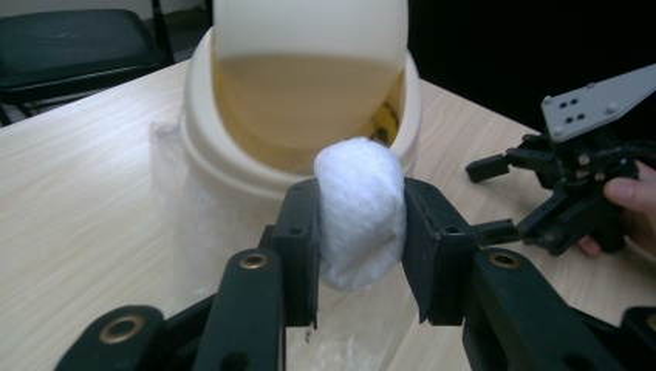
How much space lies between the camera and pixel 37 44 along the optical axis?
2.912 ft

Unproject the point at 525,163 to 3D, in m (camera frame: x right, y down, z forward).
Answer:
(0.194, -0.022, 0.329)

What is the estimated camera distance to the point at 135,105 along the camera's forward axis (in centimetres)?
39.8

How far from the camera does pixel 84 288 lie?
0.25 meters

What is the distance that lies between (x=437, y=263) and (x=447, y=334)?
212 mm

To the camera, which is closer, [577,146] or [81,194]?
[577,146]

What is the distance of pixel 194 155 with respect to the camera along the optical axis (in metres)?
0.16

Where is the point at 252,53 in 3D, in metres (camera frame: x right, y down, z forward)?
(-0.032, -0.057, 0.145)

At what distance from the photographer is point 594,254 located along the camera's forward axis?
0.31m

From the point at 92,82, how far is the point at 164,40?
0.23 metres

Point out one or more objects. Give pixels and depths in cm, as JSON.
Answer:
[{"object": "bin", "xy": [232, 153], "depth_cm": 14.8}]

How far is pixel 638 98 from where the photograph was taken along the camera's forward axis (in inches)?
8.80

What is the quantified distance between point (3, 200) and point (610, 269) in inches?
21.65

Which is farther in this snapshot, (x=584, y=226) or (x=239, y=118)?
(x=584, y=226)

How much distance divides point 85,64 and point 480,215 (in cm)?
100.4

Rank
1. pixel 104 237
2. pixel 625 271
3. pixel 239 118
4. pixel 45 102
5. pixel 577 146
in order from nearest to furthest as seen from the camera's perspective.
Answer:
pixel 239 118 → pixel 577 146 → pixel 104 237 → pixel 625 271 → pixel 45 102

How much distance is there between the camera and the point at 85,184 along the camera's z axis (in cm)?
31.0

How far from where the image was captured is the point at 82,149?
34.1 cm
